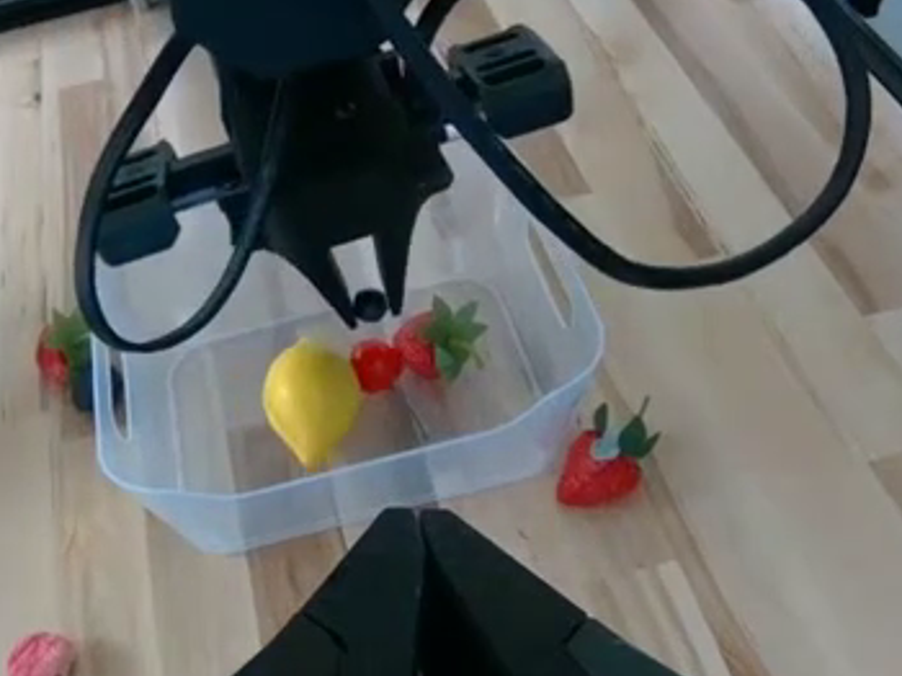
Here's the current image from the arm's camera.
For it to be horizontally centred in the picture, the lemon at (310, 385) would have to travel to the right.
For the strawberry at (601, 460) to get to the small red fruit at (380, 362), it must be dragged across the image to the left.
